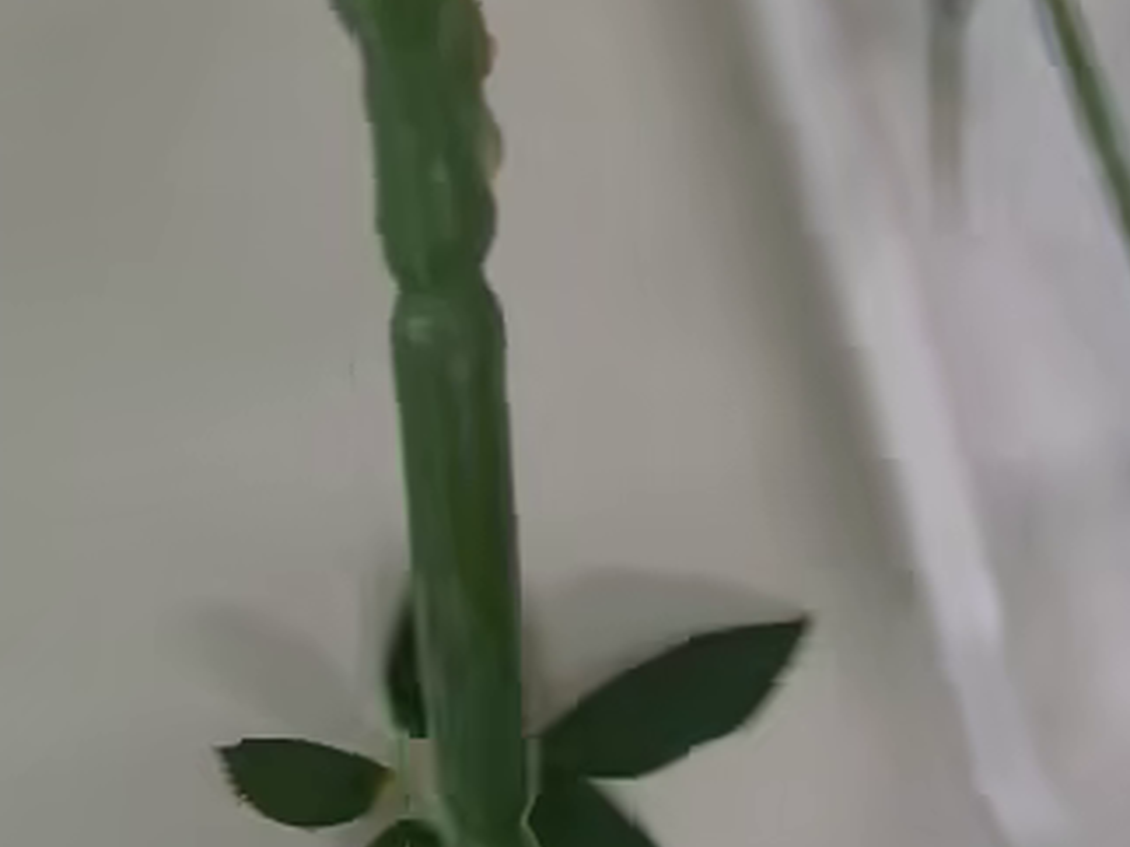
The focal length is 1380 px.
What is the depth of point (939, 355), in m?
0.293
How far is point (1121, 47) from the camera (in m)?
0.266
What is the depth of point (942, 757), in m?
0.330
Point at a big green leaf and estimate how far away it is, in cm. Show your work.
Pixel: (662, 708)
Edge pixels: (655, 655), (702, 744)
Apparent size = √((702 - 655)² + (744 - 655)²) = 101 px
Real size ≈ 2.6 cm
Depth = focal length · real size / apparent size = 1380 · 2.6 / 101 = 35.5 cm
